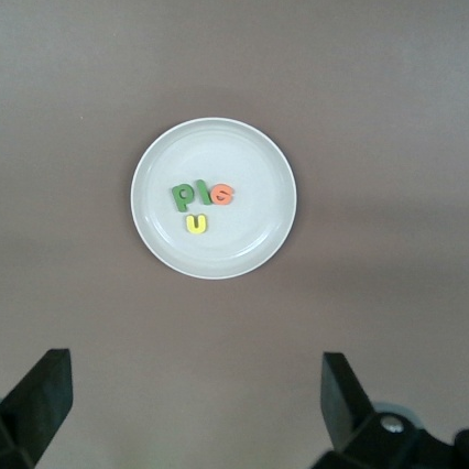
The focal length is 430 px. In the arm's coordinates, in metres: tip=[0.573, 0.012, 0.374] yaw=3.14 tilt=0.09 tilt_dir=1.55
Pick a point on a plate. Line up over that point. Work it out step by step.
Plate: pixel (215, 188)
Where the gripper would land: (216, 195)
Gap right in the image ≈ -0.002 m
Gap up in the image ≈ 0.008 m
Image right, in the arm's axes = (cos(yaw), sin(yaw)) = (cos(3.14), sin(3.14)) = (-1.000, 0.002)
Image up, in the arm's axes = (-sin(yaw), cos(yaw)) = (-0.002, -1.000)
Move = gap right × image right + gap up × image up = -0.002 × (-1.000, 0.002) + 0.008 × (-0.002, -1.000) = (0.002, -0.008) m
New position = tip + move = (0.573, 0.012) + (0.002, -0.008) = (0.575, 0.004) m
Length of the move = √(0.002² + (-0.008)²) = 0.008 m
Lined up before the move (within 0.02 m)? 0.008 < 0.02, so yes
